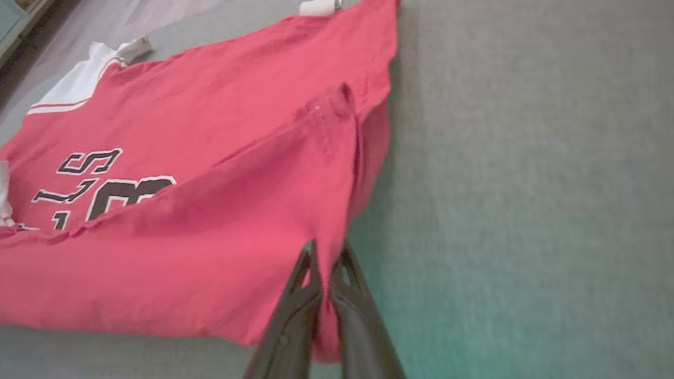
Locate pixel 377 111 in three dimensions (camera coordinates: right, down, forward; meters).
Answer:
(0.020, -0.039, 0.159)

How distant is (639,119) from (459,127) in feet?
0.245

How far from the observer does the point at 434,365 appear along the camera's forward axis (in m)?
0.115

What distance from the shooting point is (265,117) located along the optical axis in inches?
7.68

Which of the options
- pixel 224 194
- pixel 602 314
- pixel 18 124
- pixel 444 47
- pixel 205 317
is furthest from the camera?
pixel 18 124

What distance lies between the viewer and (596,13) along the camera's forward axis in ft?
0.576

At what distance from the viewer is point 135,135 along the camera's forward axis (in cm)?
23.1

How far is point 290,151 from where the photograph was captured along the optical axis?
15.1 cm

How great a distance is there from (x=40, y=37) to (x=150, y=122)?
2665 millimetres

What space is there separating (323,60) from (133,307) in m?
0.183

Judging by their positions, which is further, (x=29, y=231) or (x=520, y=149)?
(x=29, y=231)

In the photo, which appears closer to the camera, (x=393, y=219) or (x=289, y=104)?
(x=393, y=219)

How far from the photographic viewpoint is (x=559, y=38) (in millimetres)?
172

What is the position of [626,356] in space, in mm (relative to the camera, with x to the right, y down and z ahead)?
(101, 58, 100)

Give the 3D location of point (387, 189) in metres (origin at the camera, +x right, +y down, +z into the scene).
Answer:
(0.025, 0.000, 0.154)

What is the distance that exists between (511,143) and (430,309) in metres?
0.086

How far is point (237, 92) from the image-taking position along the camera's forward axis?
220 millimetres

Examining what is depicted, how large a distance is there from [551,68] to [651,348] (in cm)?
13.2

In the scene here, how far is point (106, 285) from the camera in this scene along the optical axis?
0.147 m

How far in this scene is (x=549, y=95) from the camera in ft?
0.511

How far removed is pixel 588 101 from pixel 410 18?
0.392ft

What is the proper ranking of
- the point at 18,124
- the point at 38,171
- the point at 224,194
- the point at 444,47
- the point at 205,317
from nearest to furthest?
the point at 205,317
the point at 224,194
the point at 444,47
the point at 38,171
the point at 18,124

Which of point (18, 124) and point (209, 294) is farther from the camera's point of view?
point (18, 124)
